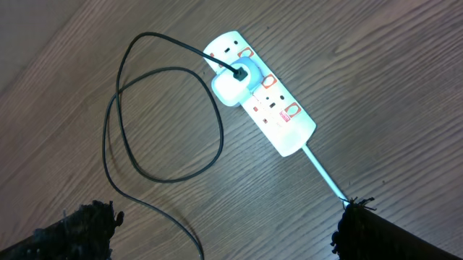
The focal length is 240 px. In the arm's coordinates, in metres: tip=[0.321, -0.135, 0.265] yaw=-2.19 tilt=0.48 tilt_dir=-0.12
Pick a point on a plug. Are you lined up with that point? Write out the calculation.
Plug: at (235, 86)
Going straight down, the gripper lands at: (273, 150)
Gap right in the image: about -0.047 m
Gap up in the image: about 0.090 m
Image right, in the arm's axes = (cos(yaw), sin(yaw)) = (cos(-2.19), sin(-2.19)) = (-0.580, -0.814)
Image up, in the arm's axes = (-sin(yaw), cos(yaw)) = (0.814, -0.580)
Move = gap right * image right + gap up * image up = -0.047 * (-0.580, -0.814) + 0.090 * (0.814, -0.580) = (0.101, -0.014) m
Target = tip + move = (0.321, -0.135) + (0.101, -0.014) = (0.422, -0.149) m
Distance to move = sqrt(0.101^2 + (-0.014)^2) = 0.102 m
Lined up (within 0.02 m)? 0.102 >= 0.02, so no
